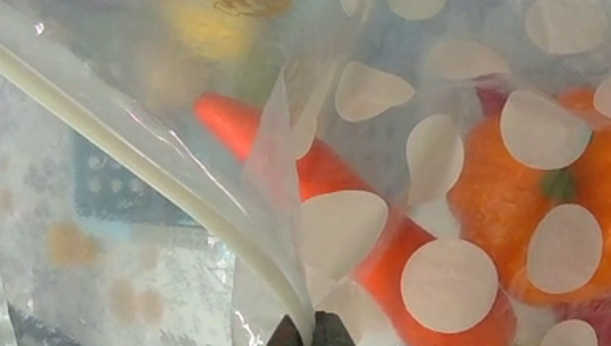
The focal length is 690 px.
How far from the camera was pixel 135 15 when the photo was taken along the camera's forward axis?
143 mm

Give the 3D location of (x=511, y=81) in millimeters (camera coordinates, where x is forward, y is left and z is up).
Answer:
(235, -70, 30)

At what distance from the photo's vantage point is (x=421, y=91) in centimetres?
20.8

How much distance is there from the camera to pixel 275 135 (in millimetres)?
147

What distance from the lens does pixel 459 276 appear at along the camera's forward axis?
19.2 cm

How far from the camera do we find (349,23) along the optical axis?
195mm

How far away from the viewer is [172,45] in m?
0.142

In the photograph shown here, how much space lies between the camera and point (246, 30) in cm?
16.0

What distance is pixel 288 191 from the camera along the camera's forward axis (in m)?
0.139

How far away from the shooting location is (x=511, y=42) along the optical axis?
0.811 feet

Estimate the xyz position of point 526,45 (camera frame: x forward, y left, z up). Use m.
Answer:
(0.250, -0.079, 0.045)

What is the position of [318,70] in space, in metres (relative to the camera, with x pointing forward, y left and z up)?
(0.176, -0.003, 0.025)
